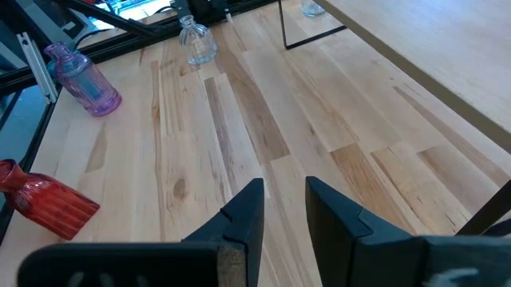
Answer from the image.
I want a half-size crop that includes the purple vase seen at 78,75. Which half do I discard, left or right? right
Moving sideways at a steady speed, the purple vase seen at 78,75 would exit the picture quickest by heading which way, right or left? left
